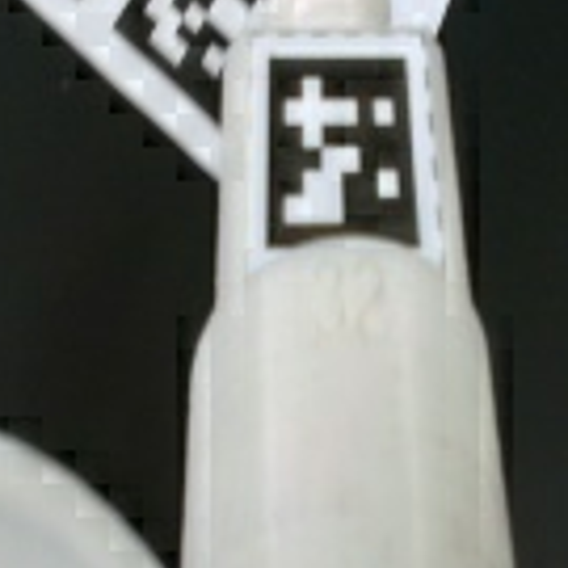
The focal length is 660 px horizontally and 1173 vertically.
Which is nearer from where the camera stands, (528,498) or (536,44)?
(528,498)

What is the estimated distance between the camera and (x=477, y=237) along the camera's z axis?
0.230m

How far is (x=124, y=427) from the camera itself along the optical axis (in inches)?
7.50

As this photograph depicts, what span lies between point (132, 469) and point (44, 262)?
48 mm

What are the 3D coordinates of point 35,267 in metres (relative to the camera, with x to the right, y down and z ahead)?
(-0.075, -0.003, 0.205)

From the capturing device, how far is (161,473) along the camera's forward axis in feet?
0.614

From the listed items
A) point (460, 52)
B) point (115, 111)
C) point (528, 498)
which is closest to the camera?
point (528, 498)

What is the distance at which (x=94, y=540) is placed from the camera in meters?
0.162

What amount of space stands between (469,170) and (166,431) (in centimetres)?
12.1

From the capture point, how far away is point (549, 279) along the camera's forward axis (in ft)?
0.746

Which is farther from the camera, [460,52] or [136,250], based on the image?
[460,52]

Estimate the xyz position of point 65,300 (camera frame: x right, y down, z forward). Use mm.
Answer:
(-65, 3, 202)

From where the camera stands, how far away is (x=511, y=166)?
24.3 cm

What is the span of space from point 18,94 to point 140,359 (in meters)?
0.071

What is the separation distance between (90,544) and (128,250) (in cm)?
6.4

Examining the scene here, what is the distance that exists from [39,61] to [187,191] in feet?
0.187

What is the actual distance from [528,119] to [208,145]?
0.121m

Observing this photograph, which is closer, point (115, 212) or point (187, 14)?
point (115, 212)

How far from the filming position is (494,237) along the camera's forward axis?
0.230 m

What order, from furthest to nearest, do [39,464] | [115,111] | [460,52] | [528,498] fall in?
[460,52], [115,111], [528,498], [39,464]

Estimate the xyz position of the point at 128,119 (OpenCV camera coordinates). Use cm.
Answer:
(-5.2, -3.1, 22.7)

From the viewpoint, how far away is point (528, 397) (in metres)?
0.211

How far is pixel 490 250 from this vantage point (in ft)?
0.749
